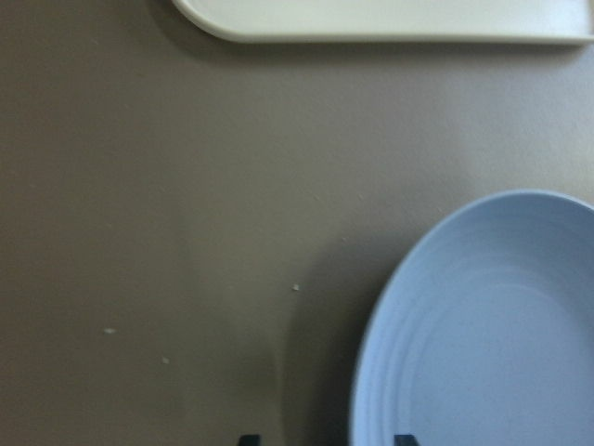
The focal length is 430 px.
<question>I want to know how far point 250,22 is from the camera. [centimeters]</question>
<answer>22.0</answer>
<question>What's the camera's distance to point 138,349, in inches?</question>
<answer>7.3</answer>
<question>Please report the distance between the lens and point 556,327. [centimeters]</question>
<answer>25.1</answer>
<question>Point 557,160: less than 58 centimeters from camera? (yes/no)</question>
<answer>yes</answer>
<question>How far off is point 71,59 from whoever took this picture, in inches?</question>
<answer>7.7</answer>
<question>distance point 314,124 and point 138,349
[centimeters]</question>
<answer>13.8</answer>
